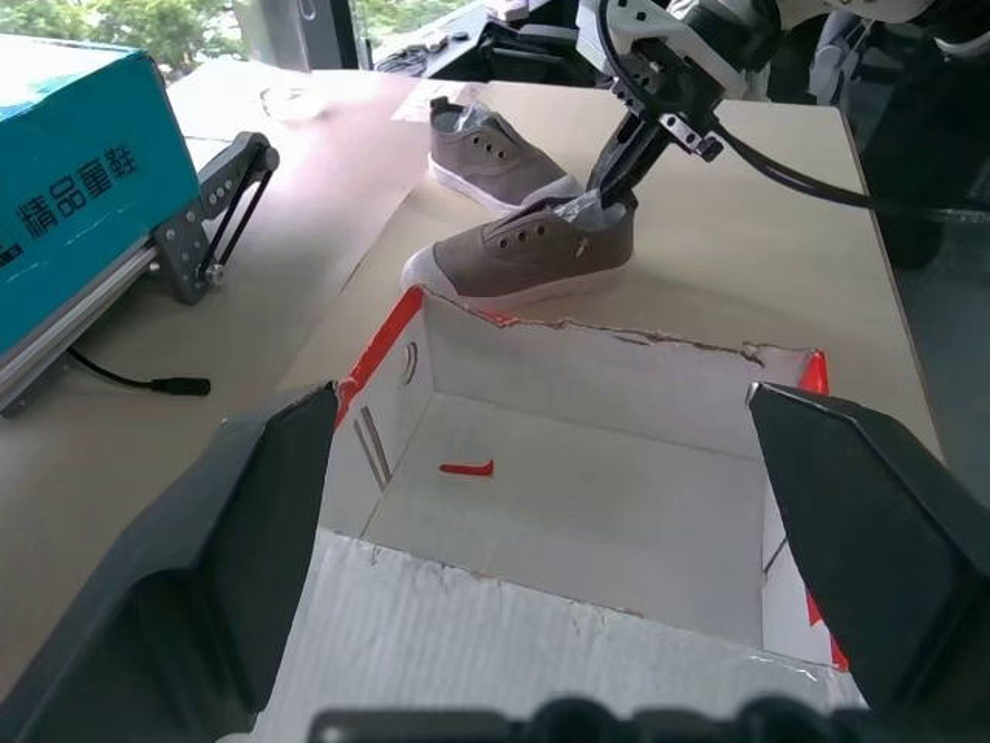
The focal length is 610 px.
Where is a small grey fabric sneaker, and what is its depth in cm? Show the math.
Location: (483, 161)
Edge pixels: (477, 200), (514, 131)
Size in the image = √((514 − 477)² + (200 − 131)²) = 78 px
True size ≈ 6.3 cm
Depth = focal length × true size / size in the image = 610 × 6.3 / 78 = 49.3 cm
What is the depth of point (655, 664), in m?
0.185
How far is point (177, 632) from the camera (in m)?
0.063
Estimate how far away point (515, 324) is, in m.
0.308
